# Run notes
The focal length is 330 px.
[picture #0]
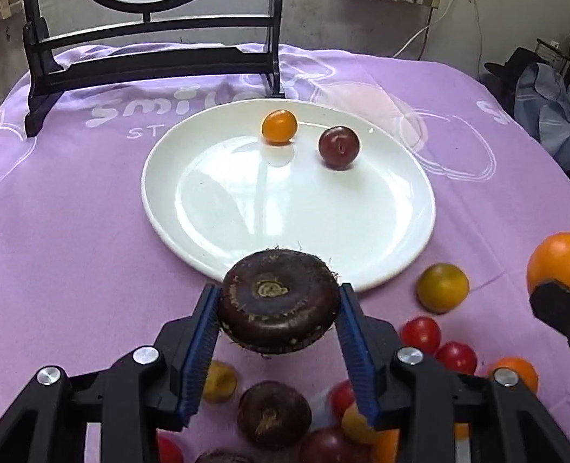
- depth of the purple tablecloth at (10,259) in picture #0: 21.4 cm
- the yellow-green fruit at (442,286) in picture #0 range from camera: 22.3 cm
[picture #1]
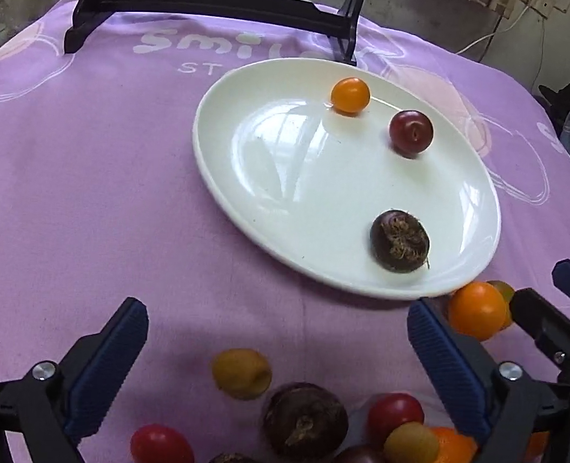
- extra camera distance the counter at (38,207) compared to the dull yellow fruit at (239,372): 3.6 cm
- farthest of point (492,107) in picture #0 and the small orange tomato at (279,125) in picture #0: point (492,107) in picture #0
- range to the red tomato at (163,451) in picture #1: 11.5 cm
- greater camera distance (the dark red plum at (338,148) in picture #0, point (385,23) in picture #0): point (385,23) in picture #0
